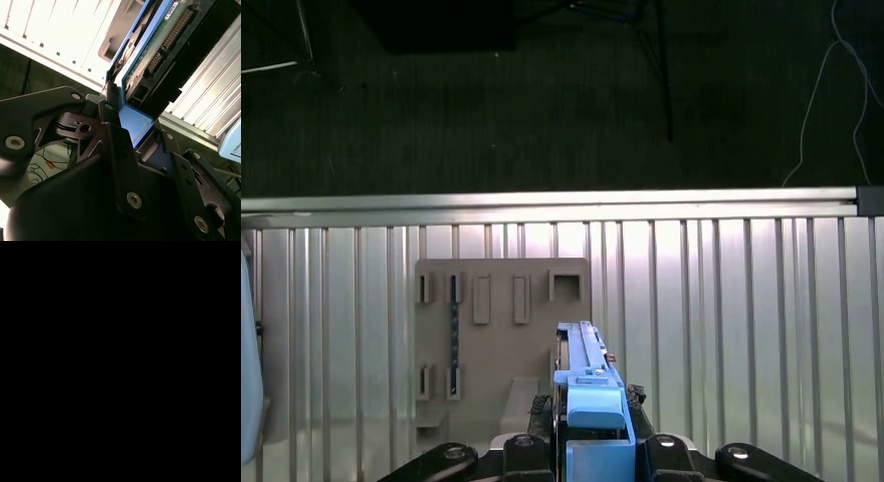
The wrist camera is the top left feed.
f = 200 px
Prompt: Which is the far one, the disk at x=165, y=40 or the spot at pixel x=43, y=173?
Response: the spot at pixel x=43, y=173

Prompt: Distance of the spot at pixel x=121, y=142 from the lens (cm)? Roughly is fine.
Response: 9 centimeters

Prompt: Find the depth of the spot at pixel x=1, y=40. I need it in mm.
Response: 429 millimeters

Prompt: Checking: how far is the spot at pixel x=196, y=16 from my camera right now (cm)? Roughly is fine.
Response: 11 centimeters

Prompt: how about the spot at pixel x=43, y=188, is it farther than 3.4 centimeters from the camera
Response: yes

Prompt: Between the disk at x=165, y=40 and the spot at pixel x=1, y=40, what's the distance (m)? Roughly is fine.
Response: 0.45 meters

